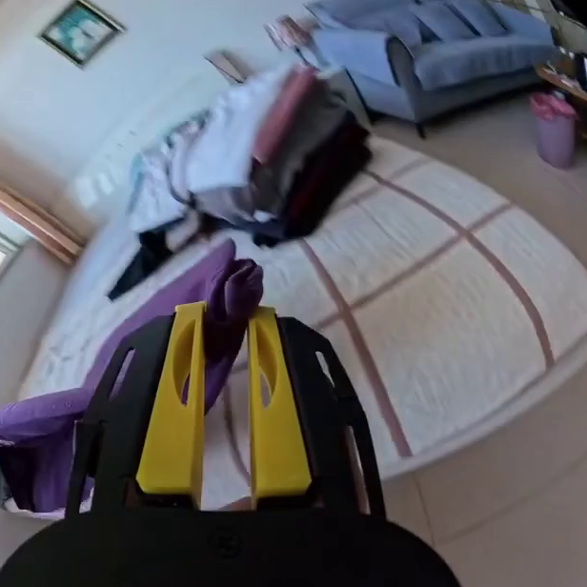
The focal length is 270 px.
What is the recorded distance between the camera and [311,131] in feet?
1.243

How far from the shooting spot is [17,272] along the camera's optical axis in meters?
1.163

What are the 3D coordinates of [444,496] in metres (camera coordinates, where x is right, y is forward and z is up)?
(0.409, 0.489, -0.463)

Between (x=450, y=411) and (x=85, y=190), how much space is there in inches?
93.76

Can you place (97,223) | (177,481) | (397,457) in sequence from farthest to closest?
(97,223)
(397,457)
(177,481)

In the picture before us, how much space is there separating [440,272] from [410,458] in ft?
0.603

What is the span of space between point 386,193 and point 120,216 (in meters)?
1.719

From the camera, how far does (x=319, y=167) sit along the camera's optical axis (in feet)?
1.347

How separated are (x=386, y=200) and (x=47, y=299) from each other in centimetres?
198.8

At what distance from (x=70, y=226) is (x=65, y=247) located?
0.849 ft

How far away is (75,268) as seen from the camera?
1.488 m

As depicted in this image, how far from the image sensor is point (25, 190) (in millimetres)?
1327

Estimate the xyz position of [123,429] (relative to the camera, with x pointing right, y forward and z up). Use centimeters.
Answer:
(-4.6, 5.6, -3.7)

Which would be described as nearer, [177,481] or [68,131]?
[177,481]

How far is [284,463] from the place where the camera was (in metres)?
0.059

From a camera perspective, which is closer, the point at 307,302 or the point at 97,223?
the point at 307,302

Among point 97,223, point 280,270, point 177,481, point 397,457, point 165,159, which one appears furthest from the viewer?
point 97,223

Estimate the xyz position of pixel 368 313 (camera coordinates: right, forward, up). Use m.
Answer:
(0.078, 0.275, -0.019)

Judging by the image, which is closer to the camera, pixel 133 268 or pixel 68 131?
pixel 133 268

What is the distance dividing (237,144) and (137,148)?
5.957 ft

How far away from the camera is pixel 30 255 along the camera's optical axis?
51.53 inches

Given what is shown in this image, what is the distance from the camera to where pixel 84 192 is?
1.596m

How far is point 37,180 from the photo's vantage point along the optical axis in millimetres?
1356
